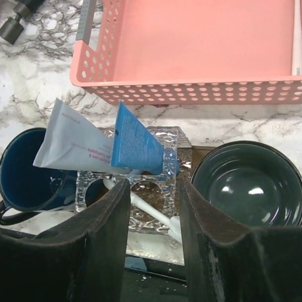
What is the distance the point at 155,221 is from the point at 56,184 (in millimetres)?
178

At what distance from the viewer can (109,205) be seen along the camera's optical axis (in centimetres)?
10.5

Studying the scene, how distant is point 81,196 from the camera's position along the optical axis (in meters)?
0.26

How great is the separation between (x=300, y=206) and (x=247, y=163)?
0.07 m

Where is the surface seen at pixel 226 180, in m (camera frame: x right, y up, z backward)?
(0.084, -0.033, -0.281)

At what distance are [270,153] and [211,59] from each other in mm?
202

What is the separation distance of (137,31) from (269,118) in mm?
244

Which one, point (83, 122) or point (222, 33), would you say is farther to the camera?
point (222, 33)

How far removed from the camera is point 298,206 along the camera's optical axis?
0.618ft

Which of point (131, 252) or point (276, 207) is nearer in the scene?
point (276, 207)

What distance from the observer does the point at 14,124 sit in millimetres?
448

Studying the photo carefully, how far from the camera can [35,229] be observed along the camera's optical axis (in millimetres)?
390

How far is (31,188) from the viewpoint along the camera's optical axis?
31.7cm

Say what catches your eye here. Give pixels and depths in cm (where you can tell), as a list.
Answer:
- blue tube [137,142]: 20.0 cm
- clear embossed holder [168,138]
- dark bowl [248,186]: 27.6 cm
- white toothpaste tube [77,149]: 20.7 cm

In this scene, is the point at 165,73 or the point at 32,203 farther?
the point at 165,73

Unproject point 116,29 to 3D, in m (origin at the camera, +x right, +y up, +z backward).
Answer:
(-0.054, 0.190, -0.404)

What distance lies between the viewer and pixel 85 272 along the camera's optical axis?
0.230 feet

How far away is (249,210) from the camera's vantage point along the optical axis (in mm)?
271
